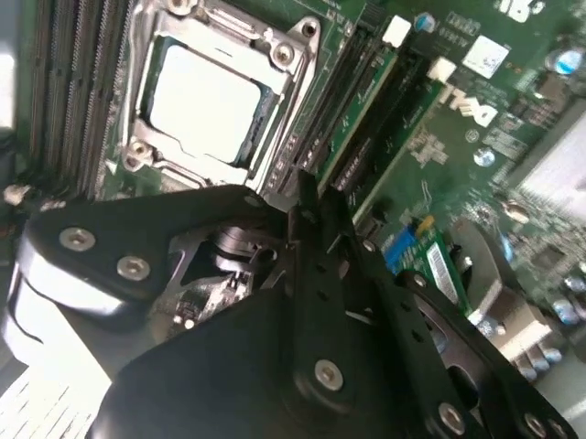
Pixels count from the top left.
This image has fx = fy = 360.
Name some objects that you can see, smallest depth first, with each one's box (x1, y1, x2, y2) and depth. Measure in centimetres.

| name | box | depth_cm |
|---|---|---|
| silver capacitor | [545, 45, 585, 76] | 13.1 |
| black memory slot | [270, 4, 385, 193] | 14.7 |
| silver metal heatsink | [512, 100, 586, 221] | 15.0 |
| green circuit board | [17, 0, 586, 300] | 15.1 |
| black memory slot | [332, 54, 429, 193] | 15.3 |
| black memory slot | [78, 0, 132, 195] | 15.4 |
| green circuit board | [396, 227, 472, 316] | 15.4 |
| black memory slot | [44, 0, 76, 175] | 15.5 |
| silver computer processor | [122, 0, 320, 187] | 15.5 |
| black memory slot | [28, 0, 53, 175] | 15.7 |
| black memory slot | [60, 0, 102, 184] | 15.8 |
| silver capacitor | [504, 200, 530, 224] | 16.9 |
| blue connector | [385, 225, 417, 274] | 17.8 |
| silver capacitor | [569, 296, 586, 320] | 18.3 |
| silver capacitor | [564, 275, 586, 294] | 18.4 |
| silver capacitor | [552, 298, 581, 326] | 18.5 |
| silver capacitor | [538, 339, 563, 364] | 20.0 |
| silver capacitor | [526, 346, 550, 372] | 20.5 |
| silver capacitor | [515, 355, 537, 381] | 21.1 |

